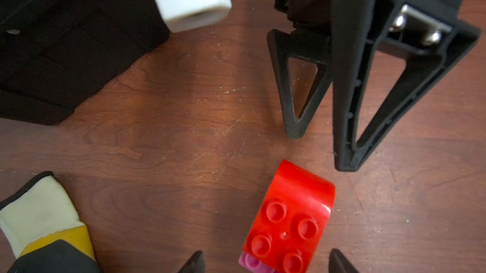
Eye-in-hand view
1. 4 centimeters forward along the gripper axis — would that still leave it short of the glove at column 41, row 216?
yes
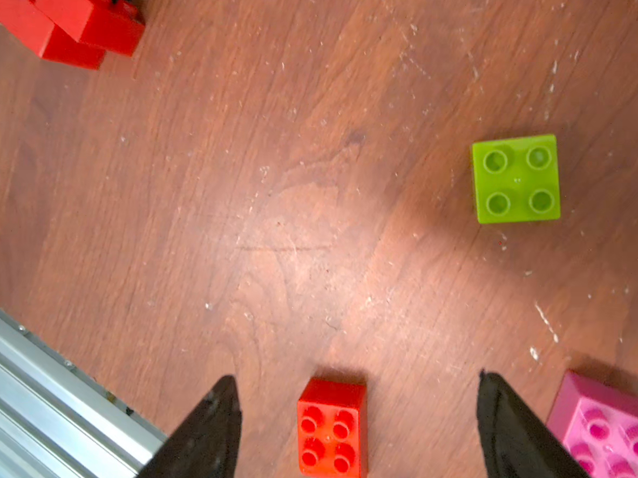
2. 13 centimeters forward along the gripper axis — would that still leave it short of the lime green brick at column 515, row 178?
no
